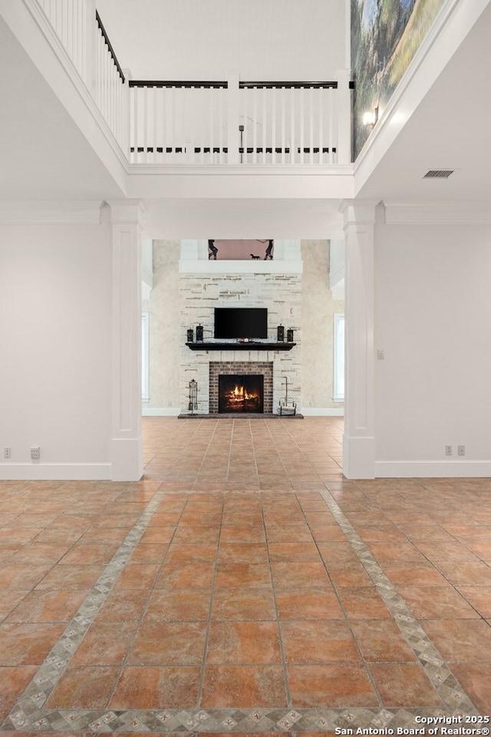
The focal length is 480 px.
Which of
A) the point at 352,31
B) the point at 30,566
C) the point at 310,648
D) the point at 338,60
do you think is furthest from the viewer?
the point at 338,60

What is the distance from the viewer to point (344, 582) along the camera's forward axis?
2680 mm

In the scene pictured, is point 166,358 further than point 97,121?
Yes

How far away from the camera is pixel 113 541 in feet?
10.8

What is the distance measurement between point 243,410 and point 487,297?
21.4 feet

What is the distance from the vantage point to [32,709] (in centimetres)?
170

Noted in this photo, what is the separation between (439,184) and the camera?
14.3ft

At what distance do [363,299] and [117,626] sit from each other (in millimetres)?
3816

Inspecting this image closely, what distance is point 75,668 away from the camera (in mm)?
1925

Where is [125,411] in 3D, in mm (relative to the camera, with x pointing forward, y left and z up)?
(4910, 1231, -437)

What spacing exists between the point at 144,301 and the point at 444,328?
24.5ft

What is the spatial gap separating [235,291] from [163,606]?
8757 mm

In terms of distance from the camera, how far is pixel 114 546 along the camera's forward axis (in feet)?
10.5

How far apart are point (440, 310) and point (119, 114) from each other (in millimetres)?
3754

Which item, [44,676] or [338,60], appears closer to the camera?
[44,676]

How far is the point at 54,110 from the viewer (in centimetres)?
291

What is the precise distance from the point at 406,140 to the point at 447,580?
2.90 metres

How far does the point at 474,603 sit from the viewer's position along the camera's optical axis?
8.07 feet

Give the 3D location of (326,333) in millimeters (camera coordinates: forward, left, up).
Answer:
(11016, -1862, 803)

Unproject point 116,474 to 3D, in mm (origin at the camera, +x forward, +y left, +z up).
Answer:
(4918, 1320, -1083)

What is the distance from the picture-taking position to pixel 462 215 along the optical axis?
500cm

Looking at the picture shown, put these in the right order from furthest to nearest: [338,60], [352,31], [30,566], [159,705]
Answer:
1. [338,60]
2. [352,31]
3. [30,566]
4. [159,705]

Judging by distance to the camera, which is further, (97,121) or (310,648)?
(97,121)
